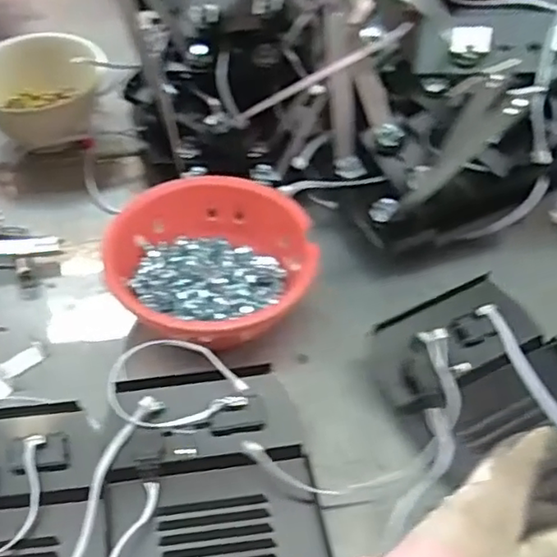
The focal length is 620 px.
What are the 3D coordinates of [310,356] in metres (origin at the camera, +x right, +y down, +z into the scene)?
(0.026, 0.069, 0.540)

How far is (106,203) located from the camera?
686mm

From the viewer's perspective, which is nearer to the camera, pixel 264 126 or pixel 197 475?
pixel 197 475

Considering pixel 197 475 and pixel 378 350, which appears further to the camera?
pixel 378 350

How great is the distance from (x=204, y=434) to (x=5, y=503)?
0.508 ft

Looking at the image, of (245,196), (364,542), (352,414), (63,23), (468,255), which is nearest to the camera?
(364,542)

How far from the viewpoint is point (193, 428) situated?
0.452 metres

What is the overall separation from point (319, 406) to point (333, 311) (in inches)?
3.80

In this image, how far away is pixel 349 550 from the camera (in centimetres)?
41.1

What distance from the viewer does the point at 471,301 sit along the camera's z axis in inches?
22.14

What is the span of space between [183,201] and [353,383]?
232mm

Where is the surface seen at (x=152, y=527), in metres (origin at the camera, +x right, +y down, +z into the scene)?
(-0.090, 0.178, 0.414)

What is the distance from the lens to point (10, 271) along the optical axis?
57.9cm

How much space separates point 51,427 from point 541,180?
1.570 feet

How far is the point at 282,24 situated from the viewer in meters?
0.693

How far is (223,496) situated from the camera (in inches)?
17.18

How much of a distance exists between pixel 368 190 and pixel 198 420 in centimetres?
28.8

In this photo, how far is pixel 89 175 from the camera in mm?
677

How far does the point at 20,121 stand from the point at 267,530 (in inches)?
20.82

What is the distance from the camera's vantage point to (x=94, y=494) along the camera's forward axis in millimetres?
405

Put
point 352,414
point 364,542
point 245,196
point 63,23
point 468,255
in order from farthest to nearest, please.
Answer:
1. point 63,23
2. point 468,255
3. point 245,196
4. point 352,414
5. point 364,542

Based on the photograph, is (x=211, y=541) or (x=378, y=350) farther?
(x=378, y=350)

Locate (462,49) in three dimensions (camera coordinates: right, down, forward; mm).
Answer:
(140, -175, 560)
